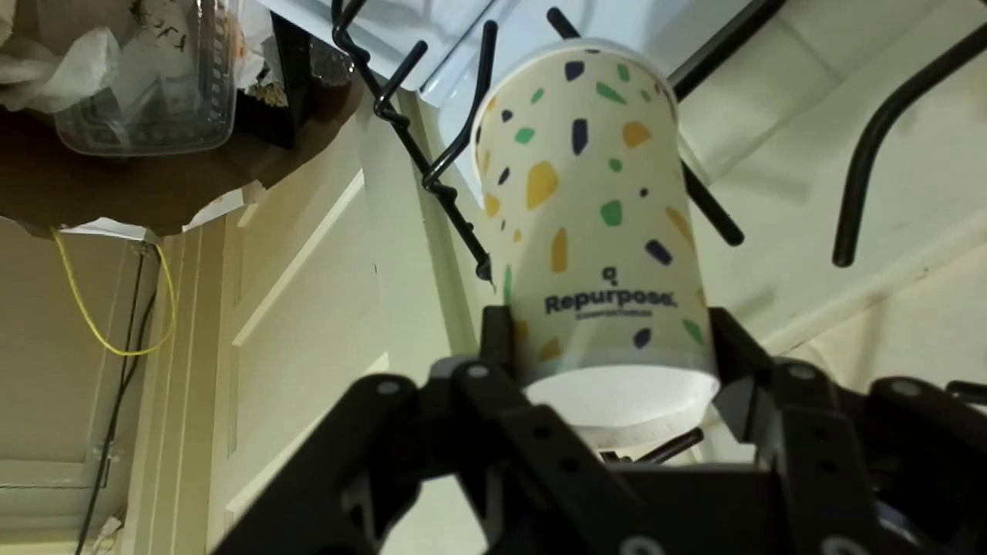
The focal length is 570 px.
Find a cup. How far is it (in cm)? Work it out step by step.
Location: (577, 166)
Edges: (560, 43), (622, 446)
Size in pixels = sqrt((622 - 560)^2 + (446 - 43)^2) = 408 px
Actual size: about 12.6 cm
Depth = focal length * actual size / size in pixels = 570 * 12.6 / 408 = 17.6 cm
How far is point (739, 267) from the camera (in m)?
0.298
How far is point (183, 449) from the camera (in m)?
1.201
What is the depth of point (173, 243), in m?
1.615
